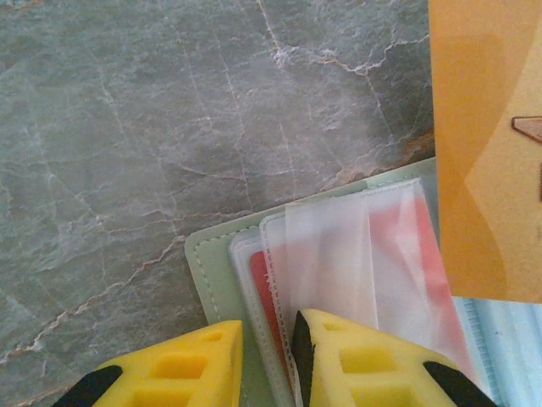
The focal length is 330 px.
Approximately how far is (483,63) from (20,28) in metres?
0.118

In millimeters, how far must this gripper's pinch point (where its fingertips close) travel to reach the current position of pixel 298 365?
14

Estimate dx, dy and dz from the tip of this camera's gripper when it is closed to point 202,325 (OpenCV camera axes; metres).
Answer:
(-0.020, 0.001, 0.006)

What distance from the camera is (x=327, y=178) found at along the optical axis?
103 mm

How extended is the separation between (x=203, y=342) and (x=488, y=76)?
0.090 meters

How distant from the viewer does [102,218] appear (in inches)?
3.69

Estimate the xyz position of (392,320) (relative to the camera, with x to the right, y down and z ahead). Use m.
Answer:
(0.039, 0.035, 0.102)

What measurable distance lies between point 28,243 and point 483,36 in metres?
0.127

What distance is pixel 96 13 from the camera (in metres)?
0.091

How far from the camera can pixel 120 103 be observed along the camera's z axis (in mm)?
93

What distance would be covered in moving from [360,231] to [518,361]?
0.235 feet

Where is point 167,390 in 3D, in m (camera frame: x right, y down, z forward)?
(-0.017, 0.032, 0.058)

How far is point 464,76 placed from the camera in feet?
0.263

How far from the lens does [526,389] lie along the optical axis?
0.364 ft

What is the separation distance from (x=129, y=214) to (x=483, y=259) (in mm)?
98

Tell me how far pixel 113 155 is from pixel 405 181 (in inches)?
3.44

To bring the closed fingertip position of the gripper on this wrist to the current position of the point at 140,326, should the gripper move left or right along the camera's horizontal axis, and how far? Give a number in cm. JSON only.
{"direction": "left", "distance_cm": 3.8}

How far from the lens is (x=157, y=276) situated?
3.81 inches

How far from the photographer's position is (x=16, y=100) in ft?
0.292

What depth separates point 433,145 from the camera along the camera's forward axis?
108 mm

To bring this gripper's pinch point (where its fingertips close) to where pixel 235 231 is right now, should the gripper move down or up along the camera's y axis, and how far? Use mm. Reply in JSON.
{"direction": "up", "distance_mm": 27}

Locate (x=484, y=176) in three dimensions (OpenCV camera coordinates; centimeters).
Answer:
(5.5, -0.7, 8.3)
